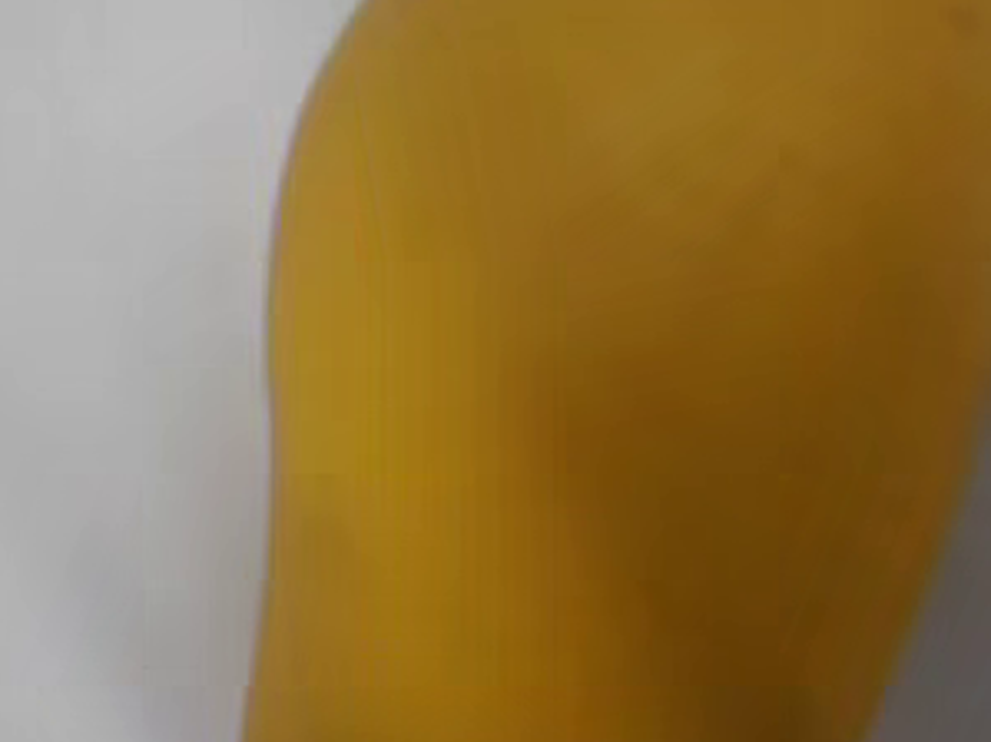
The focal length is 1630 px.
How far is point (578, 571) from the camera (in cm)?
12.9
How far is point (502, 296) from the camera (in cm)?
12.8
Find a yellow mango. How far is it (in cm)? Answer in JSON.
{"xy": [657, 187], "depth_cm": 12.5}
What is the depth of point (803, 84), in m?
0.125
